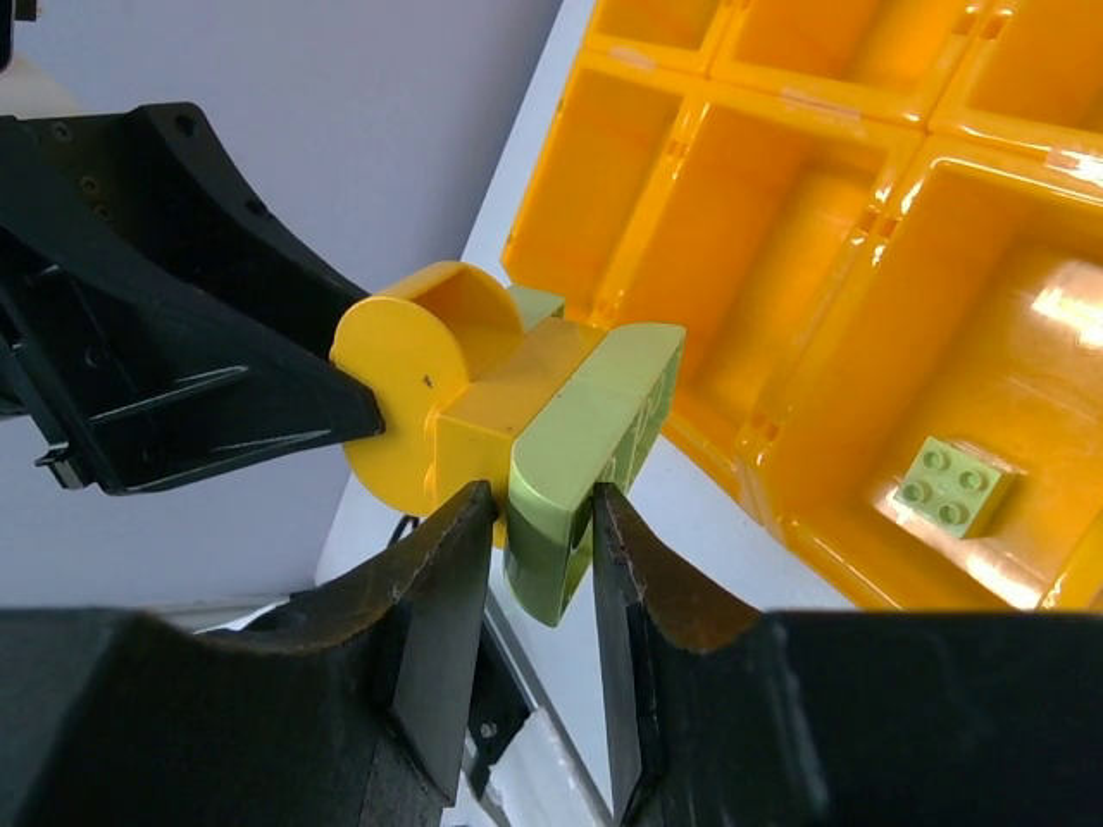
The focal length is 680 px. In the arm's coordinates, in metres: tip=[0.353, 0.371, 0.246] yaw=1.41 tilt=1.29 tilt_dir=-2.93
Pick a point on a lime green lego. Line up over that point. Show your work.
Lime green lego: at (586, 440)
Going straight down, the gripper lands at: (951, 528)
Gap right in the picture ≈ 0.011 m (measured parallel to the ground, though from here the point appears left of the landing spot)
Gap up in the picture ≈ 0.011 m
Picture right, in the arm's axes = (cos(yaw), sin(yaw)) = (cos(1.41), sin(1.41)) = (0.160, 0.987)
Picture up, in the arm's axes = (-sin(yaw), cos(yaw)) = (-0.987, 0.160)
Move = gap right × picture right + gap up × picture up = 0.011 × (0.160, 0.987) + 0.011 × (-0.987, 0.160) = (-0.009, 0.013) m
Goal = tip + move = (0.353, 0.371) + (-0.009, 0.013) = (0.344, 0.384) m
Length of the move = √((-0.009)² + 0.013²) = 0.016 m
Lined up before the move (within 0.02 m)? 0.016 < 0.02, so yes
